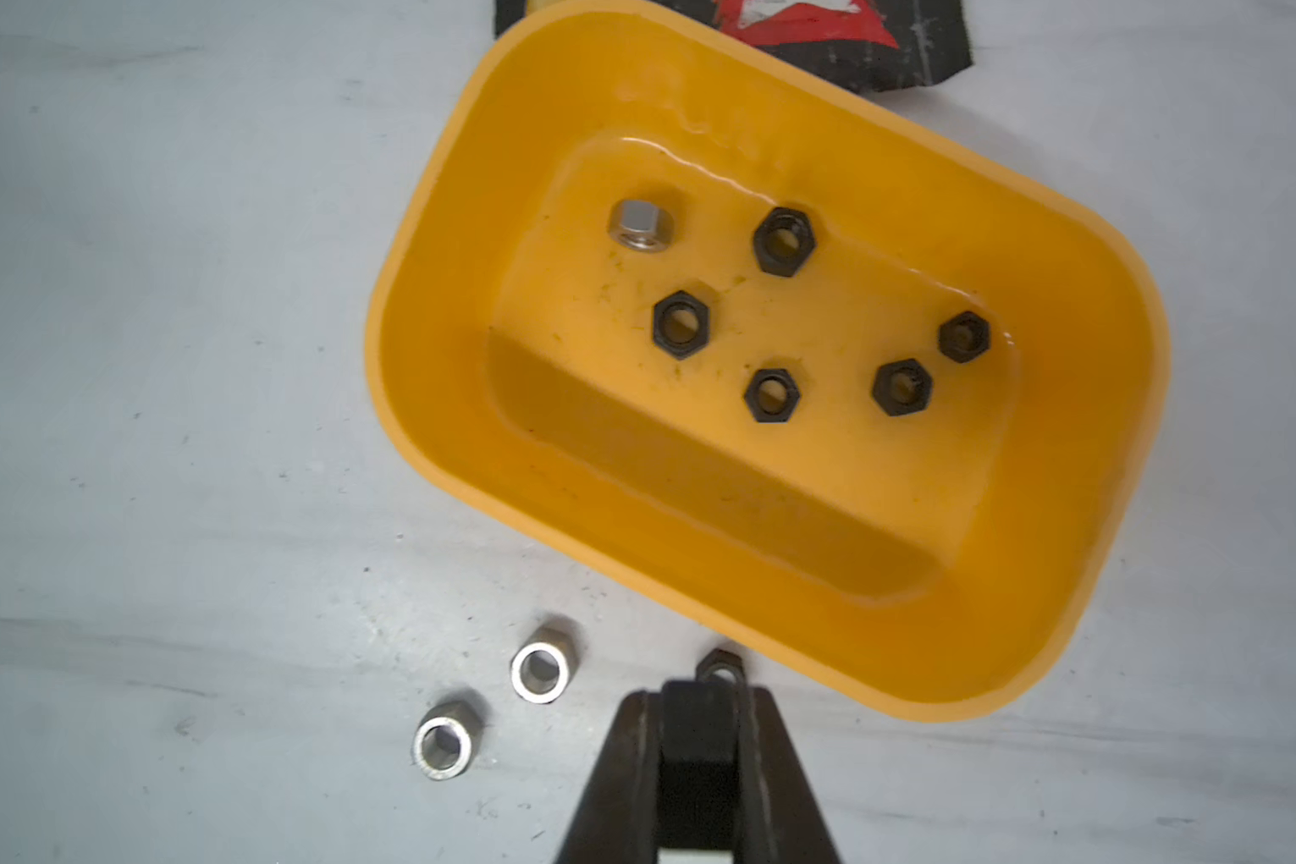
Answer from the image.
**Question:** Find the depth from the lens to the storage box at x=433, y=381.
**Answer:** Roughly 210 millimeters from the viewpoint.

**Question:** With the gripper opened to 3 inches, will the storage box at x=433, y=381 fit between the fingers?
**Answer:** no

